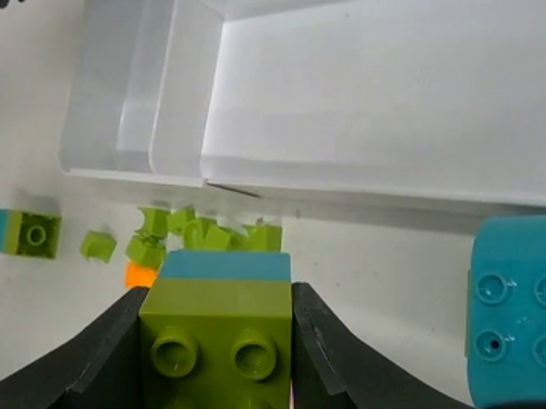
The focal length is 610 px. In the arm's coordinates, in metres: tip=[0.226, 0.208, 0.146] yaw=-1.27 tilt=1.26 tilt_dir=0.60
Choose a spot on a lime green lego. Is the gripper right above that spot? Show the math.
Lime green lego: at (214, 334)
Spot straight below the gripper: (221, 298)
Gap right in the image: about 0.016 m
Gap up in the image: about -0.011 m
Image right, in the arm's axes = (cos(yaw), sin(yaw)) = (cos(-1.27), sin(-1.27)) = (0.296, -0.955)
Image up, in the arm's axes = (-sin(yaw), cos(yaw)) = (0.955, 0.296)
Move = gap right * image right + gap up * image up = 0.016 * (0.296, -0.955) + (-0.011) * (0.955, 0.296) = (-0.006, -0.019) m
Goal = tip + move = (0.226, 0.208) + (-0.006, -0.019) = (0.220, 0.189) m
Length of the move = sqrt((-0.006)^2 + (-0.019)^2) = 0.01992 m
Lined up (within 0.02 m)? 0.01992 < 0.02, so yes
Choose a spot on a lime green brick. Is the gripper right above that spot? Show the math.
Lime green brick: at (183, 216)
Spot straight below the gripper: (221, 298)
Gap right in the image: about -0.140 m
Gap up in the image: about 0.072 m
Image right, in the arm's axes = (cos(yaw), sin(yaw)) = (cos(-1.27), sin(-1.27)) = (0.296, -0.955)
Image up, in the arm's axes = (-sin(yaw), cos(yaw)) = (0.955, 0.296)
Move = gap right * image right + gap up * image up = -0.140 * (0.296, -0.955) + 0.072 * (0.955, 0.296) = (0.027, 0.155) m
Goal = tip + move = (0.226, 0.208) + (0.027, 0.155) = (0.253, 0.363) m
Length of the move = sqrt(0.027^2 + 0.155^2) = 0.157 m
Lined up (within 0.02 m)? 0.157 >= 0.02, so no
